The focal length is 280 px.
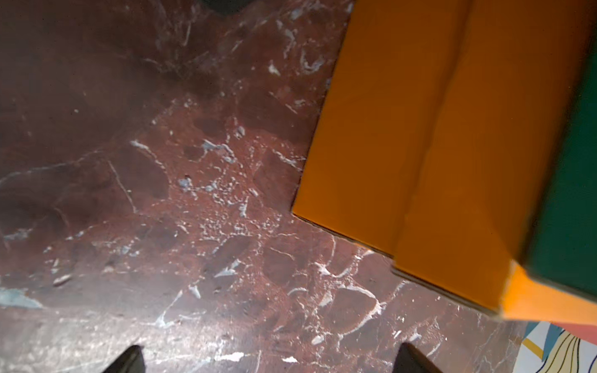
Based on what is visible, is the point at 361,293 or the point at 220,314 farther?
the point at 361,293

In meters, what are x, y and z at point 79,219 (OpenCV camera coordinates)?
(-0.096, 0.013, 0.112)

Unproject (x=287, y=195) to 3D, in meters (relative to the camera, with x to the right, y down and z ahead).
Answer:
(-0.008, 0.005, 0.182)

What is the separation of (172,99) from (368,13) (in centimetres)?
12.7

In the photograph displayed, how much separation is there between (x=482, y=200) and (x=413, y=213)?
2.4cm

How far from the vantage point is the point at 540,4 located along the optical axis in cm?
10.8

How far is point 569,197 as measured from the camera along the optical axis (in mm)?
88

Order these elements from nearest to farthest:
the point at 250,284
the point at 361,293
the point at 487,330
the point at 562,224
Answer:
the point at 562,224 → the point at 250,284 → the point at 361,293 → the point at 487,330

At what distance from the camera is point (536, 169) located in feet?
0.314

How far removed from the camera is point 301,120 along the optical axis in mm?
179

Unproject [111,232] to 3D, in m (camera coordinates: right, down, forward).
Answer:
(-0.087, 0.020, 0.121)

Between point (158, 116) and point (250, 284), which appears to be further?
point (250, 284)

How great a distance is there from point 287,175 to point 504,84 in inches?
4.32

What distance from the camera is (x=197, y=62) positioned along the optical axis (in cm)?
13.4

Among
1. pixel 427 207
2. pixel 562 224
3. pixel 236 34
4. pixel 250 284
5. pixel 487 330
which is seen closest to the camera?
pixel 562 224

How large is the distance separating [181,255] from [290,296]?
86 mm

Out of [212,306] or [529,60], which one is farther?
[212,306]

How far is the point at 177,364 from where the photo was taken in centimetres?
15.1

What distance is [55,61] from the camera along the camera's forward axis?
0.101 metres

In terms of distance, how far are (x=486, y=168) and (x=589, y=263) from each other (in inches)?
1.42

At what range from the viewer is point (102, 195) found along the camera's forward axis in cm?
11.7

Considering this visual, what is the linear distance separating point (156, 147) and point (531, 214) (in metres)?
0.145

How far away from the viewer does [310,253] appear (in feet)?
0.663
